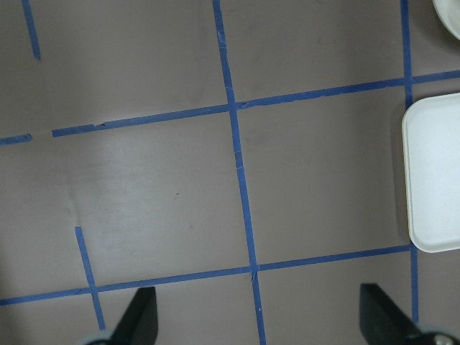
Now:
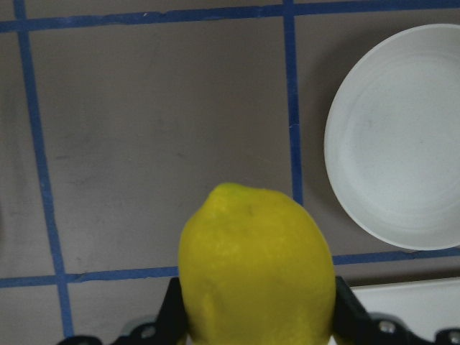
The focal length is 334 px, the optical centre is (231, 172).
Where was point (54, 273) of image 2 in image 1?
[227, 102]
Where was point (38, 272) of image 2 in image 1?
[216, 103]
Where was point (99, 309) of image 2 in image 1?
[260, 128]
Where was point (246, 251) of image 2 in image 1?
out of view
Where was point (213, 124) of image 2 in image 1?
out of view
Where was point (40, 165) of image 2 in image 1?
[217, 18]
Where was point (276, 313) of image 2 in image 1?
out of view
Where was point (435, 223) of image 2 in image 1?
out of view
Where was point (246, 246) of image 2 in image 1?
out of view
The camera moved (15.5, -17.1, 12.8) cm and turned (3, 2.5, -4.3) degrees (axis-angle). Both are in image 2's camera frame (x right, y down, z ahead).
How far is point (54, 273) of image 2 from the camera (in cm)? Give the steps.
Match in image 1: (227, 102)
Lens distortion: small
Without the rotation = (227, 102) rotated by (-3, -2.5, 4.3) degrees = (217, 119)
Disparity in x = 217 - 54 = 163 px
Pixels from centre = 217 - 231 = -14 px
Depth = (focal length · move right - pixels from centre · move ahead) / disparity = (334 · 15.5 - (-14) · 12.8) / 163 = (5177 - (-179.2)) / 163 = 5356.2 / 163 = 32.9 cm
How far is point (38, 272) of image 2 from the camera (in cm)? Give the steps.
Match in image 1: (216, 103)
Lens distortion: small
Without the rotation = (216, 103) rotated by (-3, -2.5, 4.3) degrees = (206, 119)
Disparity in x = 206 - 38 = 168 px
Pixels from centre = 206 - 231 = -25 px
Depth = (focal length · move right - pixels from centre · move ahead) / disparity = (334 · 15.5 - (-25) · 12.8) / 168 = (5177 - (-320)) / 168 = 5497 / 168 = 32.7 cm
